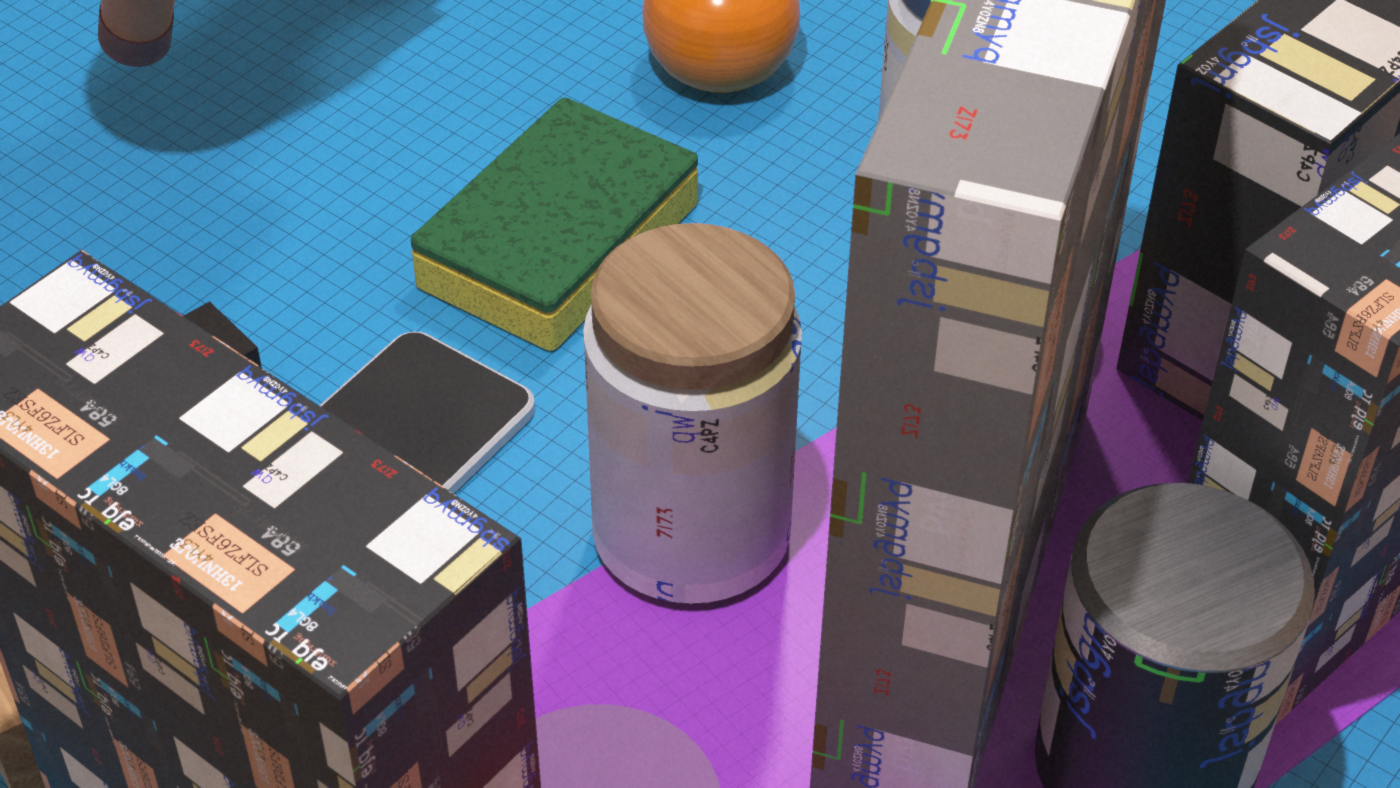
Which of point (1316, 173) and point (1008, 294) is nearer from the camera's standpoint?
point (1008, 294)

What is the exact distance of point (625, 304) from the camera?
0.749m

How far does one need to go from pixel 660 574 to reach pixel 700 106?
286 mm

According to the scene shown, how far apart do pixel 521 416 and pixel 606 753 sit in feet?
0.522

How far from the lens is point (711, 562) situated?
2.632 ft

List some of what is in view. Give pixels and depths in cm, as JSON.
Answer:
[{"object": "jar", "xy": [692, 411], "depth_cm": 74.4}, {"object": "can", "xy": [1172, 642], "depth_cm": 67.8}]

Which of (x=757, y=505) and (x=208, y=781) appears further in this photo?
(x=757, y=505)

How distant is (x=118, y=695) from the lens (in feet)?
2.038

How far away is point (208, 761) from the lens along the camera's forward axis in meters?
0.604

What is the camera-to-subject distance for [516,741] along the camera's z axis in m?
0.603

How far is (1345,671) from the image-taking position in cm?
80.7

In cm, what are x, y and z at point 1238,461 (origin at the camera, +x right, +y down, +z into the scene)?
(17.3, 2.2, 73.2)

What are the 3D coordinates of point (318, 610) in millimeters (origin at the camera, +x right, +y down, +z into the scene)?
(-90, 51, 535)

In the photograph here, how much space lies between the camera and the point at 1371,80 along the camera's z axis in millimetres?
788

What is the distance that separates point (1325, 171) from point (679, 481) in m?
0.244

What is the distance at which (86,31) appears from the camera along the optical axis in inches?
41.51

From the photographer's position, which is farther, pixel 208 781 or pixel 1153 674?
pixel 1153 674

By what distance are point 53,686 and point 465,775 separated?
5.63 inches
